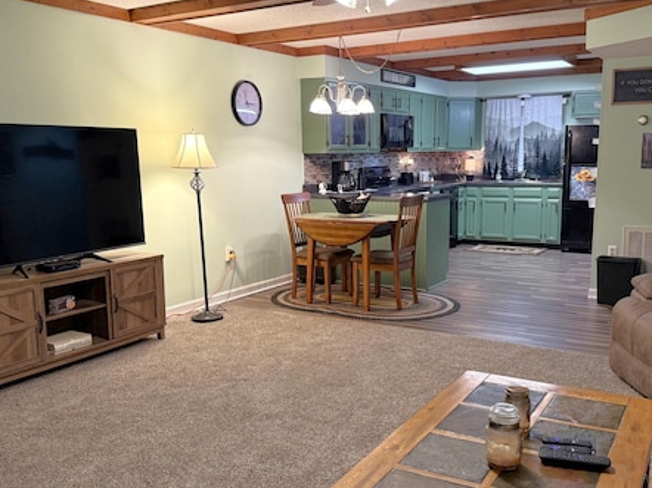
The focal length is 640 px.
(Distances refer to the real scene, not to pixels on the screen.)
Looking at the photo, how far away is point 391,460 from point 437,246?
14.5ft

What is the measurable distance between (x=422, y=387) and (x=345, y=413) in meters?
0.56

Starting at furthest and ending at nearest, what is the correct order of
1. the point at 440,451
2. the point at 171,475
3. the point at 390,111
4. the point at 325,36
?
the point at 390,111 > the point at 325,36 > the point at 171,475 > the point at 440,451

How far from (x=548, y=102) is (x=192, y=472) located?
26.2 ft

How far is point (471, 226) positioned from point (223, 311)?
4762 mm

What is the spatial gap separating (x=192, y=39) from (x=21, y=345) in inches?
115

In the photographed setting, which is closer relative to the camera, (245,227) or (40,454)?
(40,454)

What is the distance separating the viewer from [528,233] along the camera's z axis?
28.4ft

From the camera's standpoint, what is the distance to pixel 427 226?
19.3 ft

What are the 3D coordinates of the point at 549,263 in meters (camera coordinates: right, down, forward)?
(2.63, 0.23, 7.45)

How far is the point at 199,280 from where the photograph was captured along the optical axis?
5.58 m

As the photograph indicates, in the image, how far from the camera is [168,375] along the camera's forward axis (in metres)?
3.88

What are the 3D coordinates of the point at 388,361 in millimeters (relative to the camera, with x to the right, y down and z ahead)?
(396, 744, 4011)

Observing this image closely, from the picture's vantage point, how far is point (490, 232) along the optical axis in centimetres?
894

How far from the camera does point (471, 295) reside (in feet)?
19.0

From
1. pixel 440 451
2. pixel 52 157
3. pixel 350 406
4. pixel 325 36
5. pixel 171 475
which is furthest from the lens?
pixel 325 36

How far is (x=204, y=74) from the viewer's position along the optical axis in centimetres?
551

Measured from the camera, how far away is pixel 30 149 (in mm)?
3830

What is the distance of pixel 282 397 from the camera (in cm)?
348

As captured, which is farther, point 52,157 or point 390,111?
point 390,111

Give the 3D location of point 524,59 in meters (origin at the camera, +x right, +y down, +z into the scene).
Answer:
(2.25, -2.09, 7.21)

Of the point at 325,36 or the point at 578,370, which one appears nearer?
the point at 578,370

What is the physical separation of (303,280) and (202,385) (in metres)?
2.92
